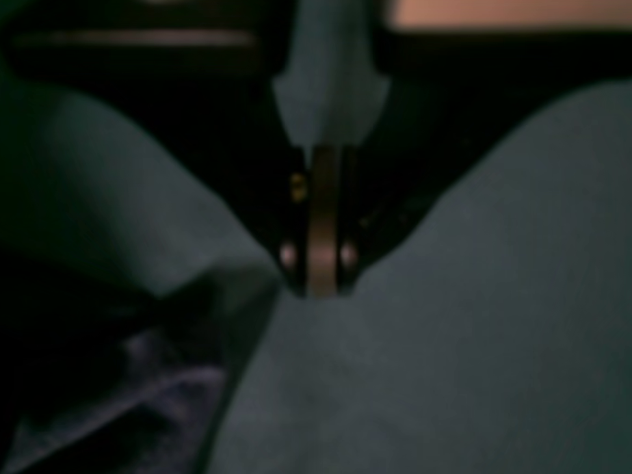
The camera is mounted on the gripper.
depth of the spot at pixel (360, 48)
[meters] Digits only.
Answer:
0.152
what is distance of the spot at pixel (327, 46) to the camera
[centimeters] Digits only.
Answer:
15.0
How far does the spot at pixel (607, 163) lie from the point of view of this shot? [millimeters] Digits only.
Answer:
164
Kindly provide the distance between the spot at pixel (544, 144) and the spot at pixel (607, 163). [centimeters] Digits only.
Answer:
3.1
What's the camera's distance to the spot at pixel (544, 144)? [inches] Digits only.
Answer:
6.4
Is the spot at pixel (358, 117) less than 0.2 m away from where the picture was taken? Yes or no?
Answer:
yes
